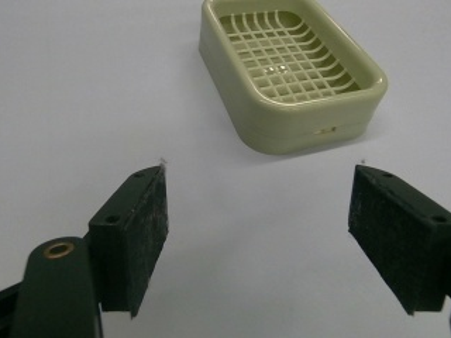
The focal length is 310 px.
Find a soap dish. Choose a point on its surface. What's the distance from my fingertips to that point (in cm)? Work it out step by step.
Where the fingertips would meet: pixel (253, 189), depth ≈ 11.4 cm
Soap dish: pixel (300, 82), depth ≈ 18.9 cm
Ahead = object depth − fingertip depth = 18.9 − 11.4 = 7.5 cm
Right of the fingertips ≈ 3.6 cm
Down from the fingertips ≈ -6.1 cm
Straight-line distance = √(ahead² + right² + down²) = √(7.5² + 3.6² + (-6.1)²) = 10.3 cm
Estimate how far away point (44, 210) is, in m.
0.145
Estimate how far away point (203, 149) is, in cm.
17.3
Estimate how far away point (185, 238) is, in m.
0.143
